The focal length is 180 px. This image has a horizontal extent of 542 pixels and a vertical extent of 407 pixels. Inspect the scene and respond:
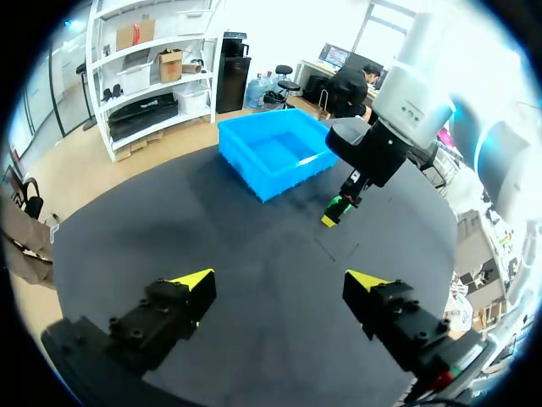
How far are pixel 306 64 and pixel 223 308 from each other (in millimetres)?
2822

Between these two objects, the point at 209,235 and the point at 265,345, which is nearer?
the point at 265,345

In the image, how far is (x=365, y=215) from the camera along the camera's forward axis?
343 mm

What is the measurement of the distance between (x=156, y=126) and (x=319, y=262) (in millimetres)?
1704

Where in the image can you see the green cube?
[345,208]

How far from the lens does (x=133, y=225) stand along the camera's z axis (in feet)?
0.711

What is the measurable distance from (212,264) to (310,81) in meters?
2.991

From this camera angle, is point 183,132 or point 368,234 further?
point 183,132

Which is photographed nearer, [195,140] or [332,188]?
[332,188]

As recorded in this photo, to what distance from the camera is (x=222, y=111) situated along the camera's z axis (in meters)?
1.722

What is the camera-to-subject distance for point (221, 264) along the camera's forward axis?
0.227 m

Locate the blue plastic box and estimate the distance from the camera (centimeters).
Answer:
(275, 154), 37.7 centimeters

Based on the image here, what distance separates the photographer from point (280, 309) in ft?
0.677

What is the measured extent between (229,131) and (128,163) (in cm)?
148.2

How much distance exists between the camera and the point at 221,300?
0.199 metres

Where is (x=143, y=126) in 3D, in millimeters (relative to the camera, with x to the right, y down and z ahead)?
(-1201, -714, 1118)

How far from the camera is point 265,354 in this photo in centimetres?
16.5

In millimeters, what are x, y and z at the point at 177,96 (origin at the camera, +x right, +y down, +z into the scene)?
(-964, -1053, 1243)

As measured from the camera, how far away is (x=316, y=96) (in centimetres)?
240.1
